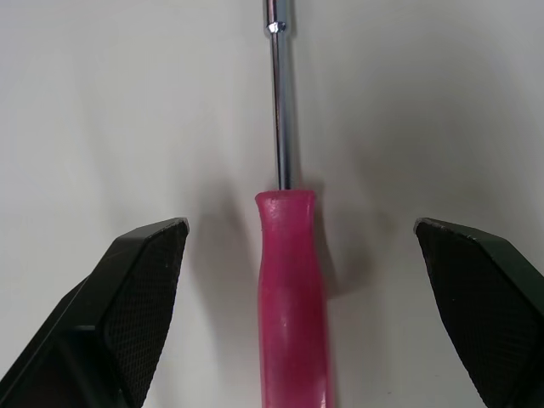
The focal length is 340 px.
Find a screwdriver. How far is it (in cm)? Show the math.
Position in the image: (293, 339)
Edge pixels: (257, 206), (314, 202)
Size in the image = √((314 − 257)² + (206 − 202)²) = 57 px
Actual size ≈ 1.7 cm
Distance from the camera = focal length × actual size / size in the image = 340 × 1.7 / 57 = 10.1 cm
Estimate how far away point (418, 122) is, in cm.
10.8
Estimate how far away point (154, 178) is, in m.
0.113
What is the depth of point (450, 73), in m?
0.108
